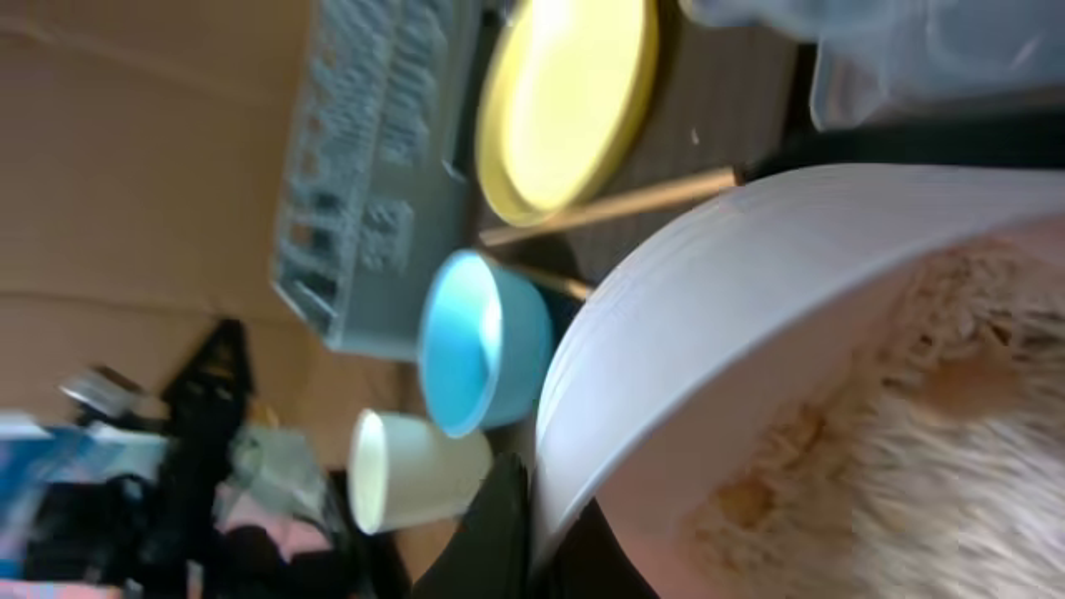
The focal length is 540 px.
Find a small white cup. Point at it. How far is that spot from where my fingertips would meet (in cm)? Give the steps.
Where the fingertips would meet: at (526, 495), depth ≈ 9.5 cm
Small white cup: at (416, 471), depth ≈ 34.8 cm
Forward = object depth - fingertip depth = 34.8 - 9.5 = 25.3 cm
Right of the fingertips ≈ -7.1 cm
Down from the fingertips ≈ 7.8 cm
Distance = sqrt(forward^2 + right^2 + down^2) = sqrt(25.3^2 + (-7.1)^2 + 7.8^2) = 27.4 cm
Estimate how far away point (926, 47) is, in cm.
17.6
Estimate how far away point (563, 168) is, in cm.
35.8
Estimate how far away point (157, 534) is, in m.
0.431
